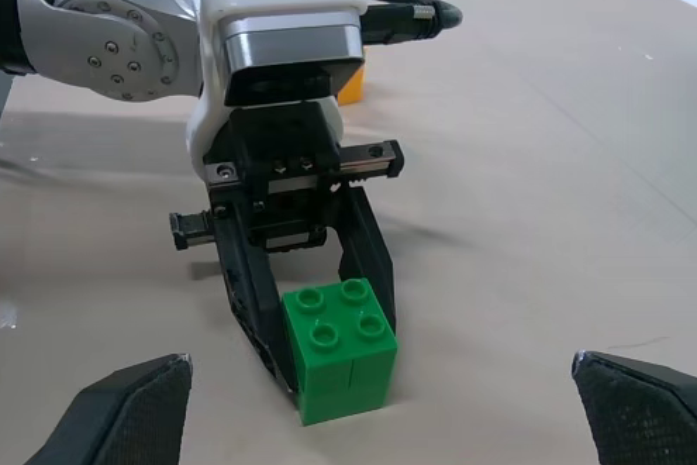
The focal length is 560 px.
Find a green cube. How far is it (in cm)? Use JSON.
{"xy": [340, 329], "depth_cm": 17.4}
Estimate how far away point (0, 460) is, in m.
0.171
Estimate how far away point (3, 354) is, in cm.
19.9
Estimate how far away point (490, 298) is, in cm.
24.1
